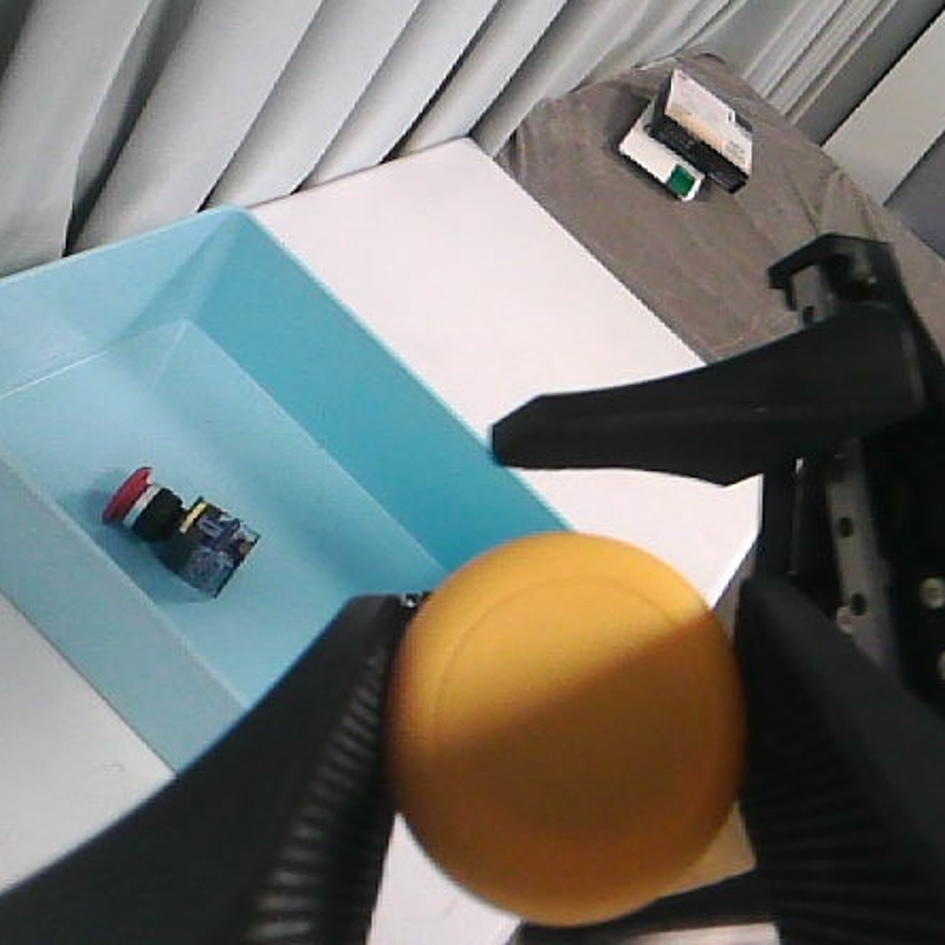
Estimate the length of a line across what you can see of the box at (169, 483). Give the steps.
Real size ≈ 24.5 cm
Edge pixels: (30, 617), (347, 312)
Size in pixels = √((347 - 30)² + (617 - 312)²) = 440 px
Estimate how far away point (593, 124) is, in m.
1.229
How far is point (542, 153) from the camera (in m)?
1.119
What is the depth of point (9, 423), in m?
0.584
